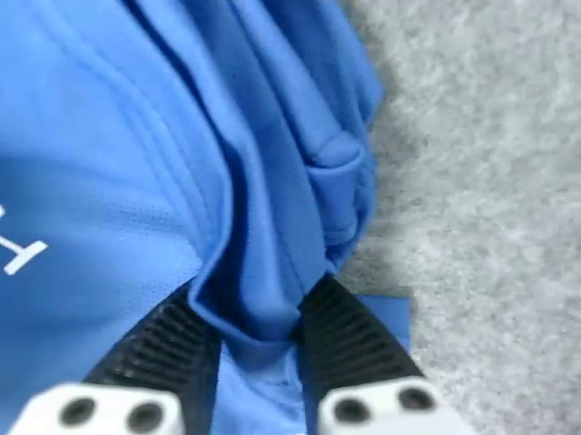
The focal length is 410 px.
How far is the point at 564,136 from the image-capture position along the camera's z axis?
0.321 ft

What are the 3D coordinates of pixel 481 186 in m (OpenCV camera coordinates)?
(0.050, -0.006, 0.105)

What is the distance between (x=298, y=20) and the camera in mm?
90

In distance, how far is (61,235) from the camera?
0.13 metres

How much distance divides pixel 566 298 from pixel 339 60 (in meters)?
0.09

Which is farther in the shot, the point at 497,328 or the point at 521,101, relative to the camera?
the point at 497,328

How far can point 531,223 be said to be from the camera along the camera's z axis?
0.11 meters

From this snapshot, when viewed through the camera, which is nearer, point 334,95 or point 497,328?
point 334,95

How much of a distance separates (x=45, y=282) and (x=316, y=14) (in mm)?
113

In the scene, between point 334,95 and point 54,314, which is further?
point 54,314

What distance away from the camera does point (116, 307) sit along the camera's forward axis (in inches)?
5.36

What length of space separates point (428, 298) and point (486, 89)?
0.194 feet

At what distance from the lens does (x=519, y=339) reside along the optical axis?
124 millimetres

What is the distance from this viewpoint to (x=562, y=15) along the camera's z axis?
87 millimetres

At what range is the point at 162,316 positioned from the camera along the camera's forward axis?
99 mm

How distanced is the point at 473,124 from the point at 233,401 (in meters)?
0.11

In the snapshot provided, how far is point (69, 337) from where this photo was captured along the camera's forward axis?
5.49 inches

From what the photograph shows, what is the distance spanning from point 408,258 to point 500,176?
32 mm

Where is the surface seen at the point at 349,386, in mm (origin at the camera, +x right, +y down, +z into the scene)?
(12, 34, 81)

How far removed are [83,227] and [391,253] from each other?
91 millimetres

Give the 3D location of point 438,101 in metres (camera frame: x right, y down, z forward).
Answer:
(0.036, -0.026, 0.097)
